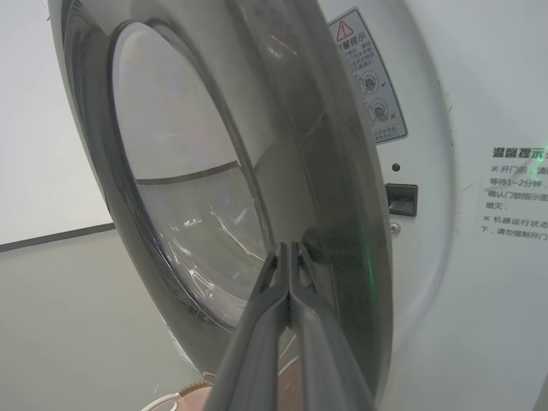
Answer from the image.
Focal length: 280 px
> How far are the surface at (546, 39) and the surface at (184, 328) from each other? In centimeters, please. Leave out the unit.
40.7
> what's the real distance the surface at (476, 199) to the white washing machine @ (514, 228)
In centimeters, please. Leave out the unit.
2.1
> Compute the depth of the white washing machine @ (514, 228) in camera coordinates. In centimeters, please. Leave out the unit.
12.4
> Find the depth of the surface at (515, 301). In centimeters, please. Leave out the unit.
13.5
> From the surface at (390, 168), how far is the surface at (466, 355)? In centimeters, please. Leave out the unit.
12.2
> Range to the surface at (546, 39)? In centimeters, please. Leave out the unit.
9.5
